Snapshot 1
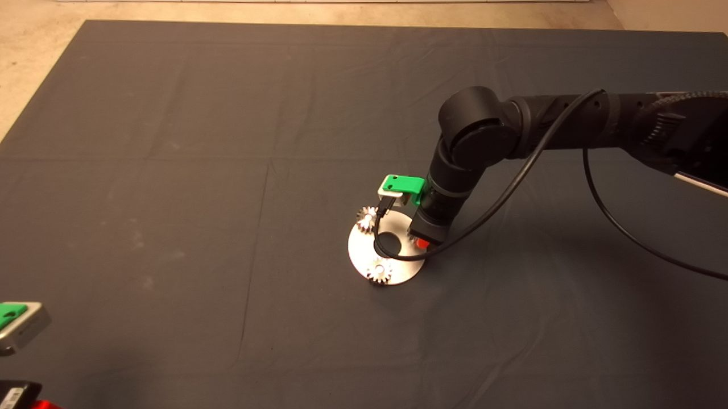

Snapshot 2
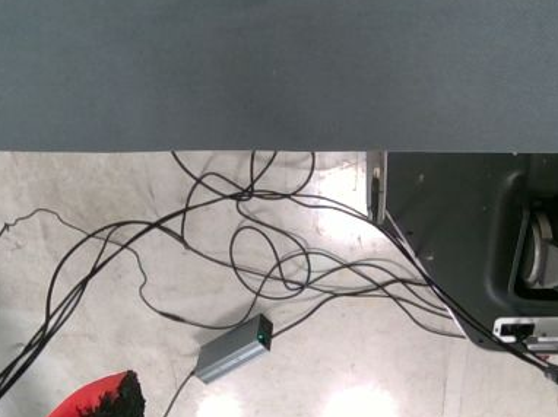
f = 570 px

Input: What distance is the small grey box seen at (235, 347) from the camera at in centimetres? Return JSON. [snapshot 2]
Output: {"estimate_cm": 136.5}
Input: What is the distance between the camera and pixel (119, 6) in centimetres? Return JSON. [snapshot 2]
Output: {"estimate_cm": 20.3}
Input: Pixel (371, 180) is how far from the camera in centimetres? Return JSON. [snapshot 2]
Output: {"estimate_cm": 99.5}
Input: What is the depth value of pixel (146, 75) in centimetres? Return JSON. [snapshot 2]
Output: {"estimate_cm": 21.3}
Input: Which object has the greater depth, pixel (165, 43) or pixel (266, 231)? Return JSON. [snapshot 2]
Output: {"estimate": "pixel (266, 231)"}
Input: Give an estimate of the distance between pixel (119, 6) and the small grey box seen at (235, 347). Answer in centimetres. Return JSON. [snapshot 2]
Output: {"estimate_cm": 123.3}
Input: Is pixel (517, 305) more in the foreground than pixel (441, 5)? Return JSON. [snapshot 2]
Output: {"estimate": false}
